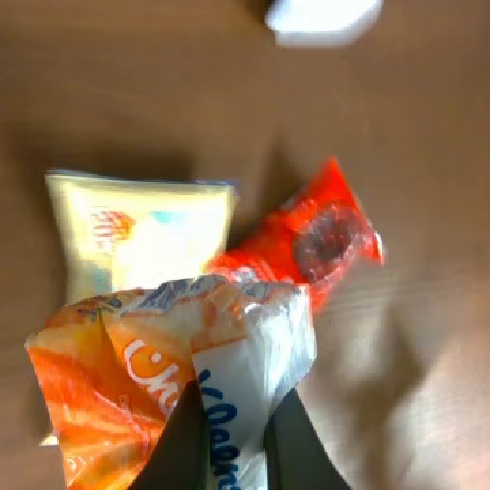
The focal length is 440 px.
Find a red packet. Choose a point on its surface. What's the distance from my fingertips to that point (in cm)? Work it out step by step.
Where the fingertips would meet: pixel (238, 402), depth ≈ 9.5 cm
Red packet: pixel (316, 233), depth ≈ 39.9 cm
Forward = object depth - fingertip depth = 39.9 - 9.5 = 30.4 cm
Right of the fingertips ≈ 6.7 cm
Down from the fingertips ≈ -4.5 cm
Total distance = √(forward² + right² + down²) = √(30.4² + 6.7² + (-4.5)²) = 31.5 cm
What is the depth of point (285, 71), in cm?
41.2
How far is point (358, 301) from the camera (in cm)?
46.3
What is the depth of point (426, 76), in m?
0.47
